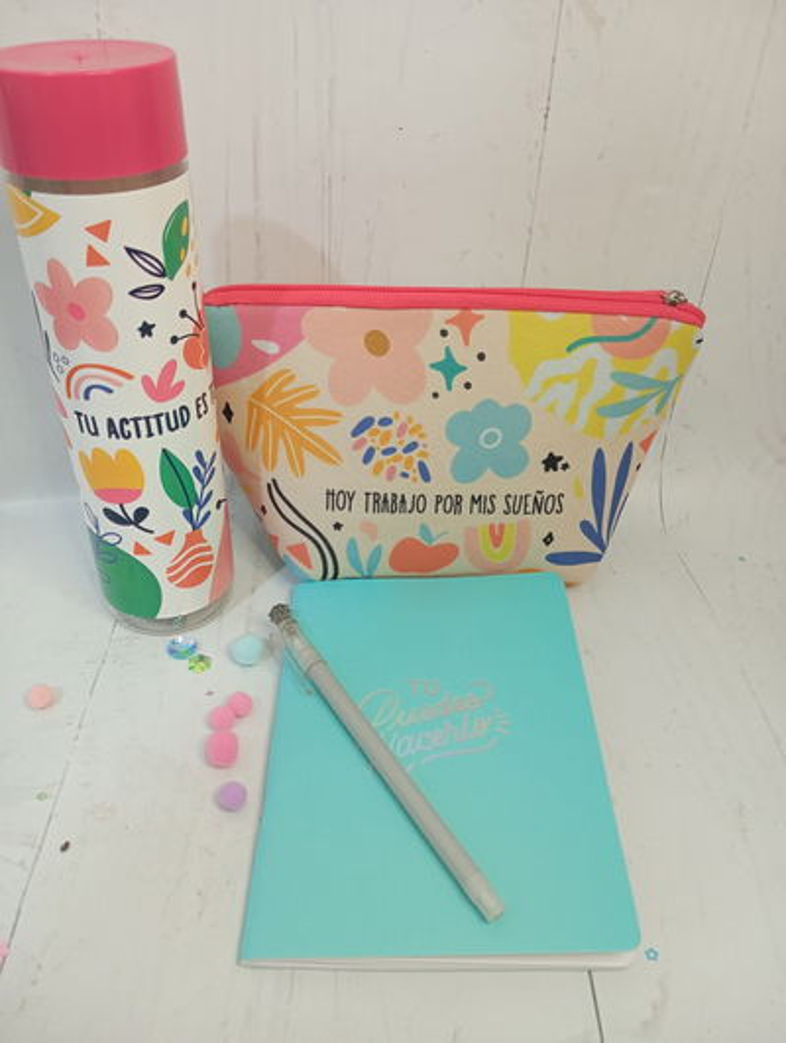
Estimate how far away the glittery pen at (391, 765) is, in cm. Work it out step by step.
Edge pixels: (273, 608), (498, 918)
True span across the view ≈ 14.2 cm
Span in the image = √((498 - 273)² + (918 - 608)²) = 383 px
Focal length ≈ 840 px
Distance from the camera = focal length · true span / span in the image = 840 · 14.2 / 383 = 31.1 cm
